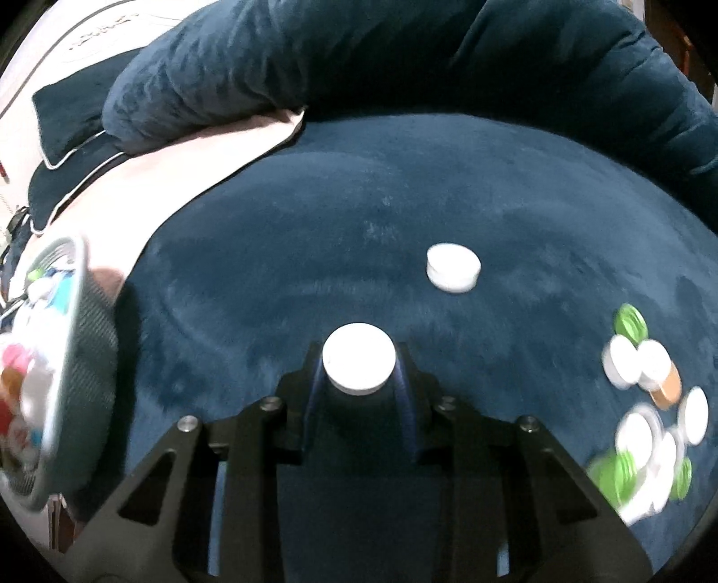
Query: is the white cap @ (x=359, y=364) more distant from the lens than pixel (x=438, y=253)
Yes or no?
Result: No
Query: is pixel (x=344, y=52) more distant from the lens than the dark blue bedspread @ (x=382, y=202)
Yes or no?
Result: Yes
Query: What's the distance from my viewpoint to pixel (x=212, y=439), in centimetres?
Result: About 7 cm
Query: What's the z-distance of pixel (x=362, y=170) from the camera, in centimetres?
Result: About 25 cm
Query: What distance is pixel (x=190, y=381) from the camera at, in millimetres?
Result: About 136 mm
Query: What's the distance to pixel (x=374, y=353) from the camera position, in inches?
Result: About 4 in
